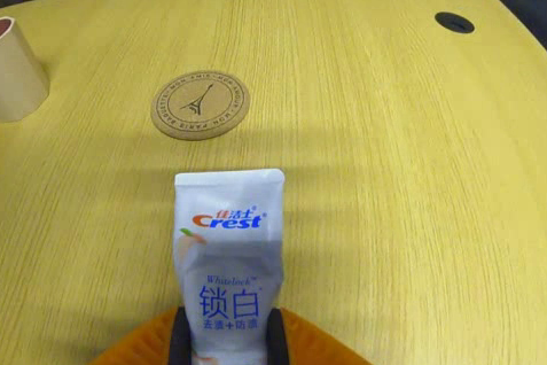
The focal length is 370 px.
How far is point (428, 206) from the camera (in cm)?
24.3
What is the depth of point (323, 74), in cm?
34.8
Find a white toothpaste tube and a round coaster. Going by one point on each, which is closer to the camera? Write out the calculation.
White toothpaste tube: pixel (227, 202), depth ≈ 13.9 cm
Round coaster: pixel (202, 102), depth ≈ 33.3 cm
Comparison: 13.9 < 33.3
Closer: white toothpaste tube
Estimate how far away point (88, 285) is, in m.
0.23
